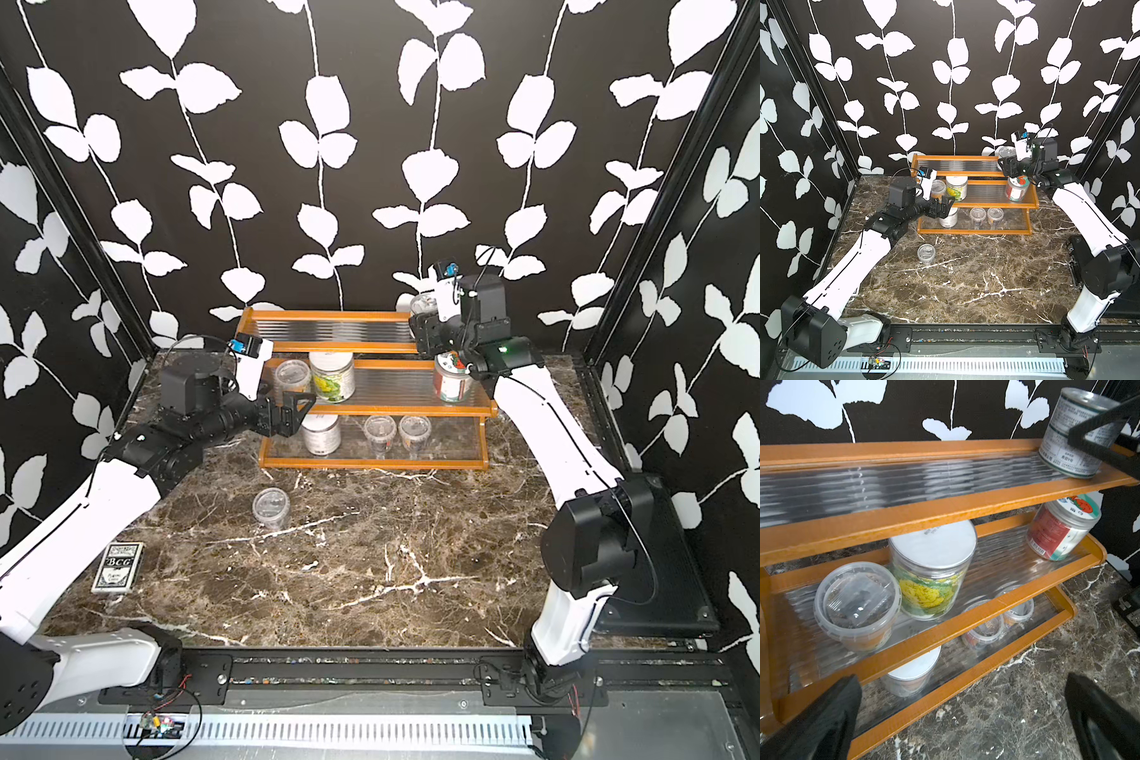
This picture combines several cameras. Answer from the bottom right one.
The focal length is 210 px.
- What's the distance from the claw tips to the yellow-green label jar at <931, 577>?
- 10.4 cm
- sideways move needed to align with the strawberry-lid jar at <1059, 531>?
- Right by 14.5 cm
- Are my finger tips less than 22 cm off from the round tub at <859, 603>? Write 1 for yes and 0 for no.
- 1
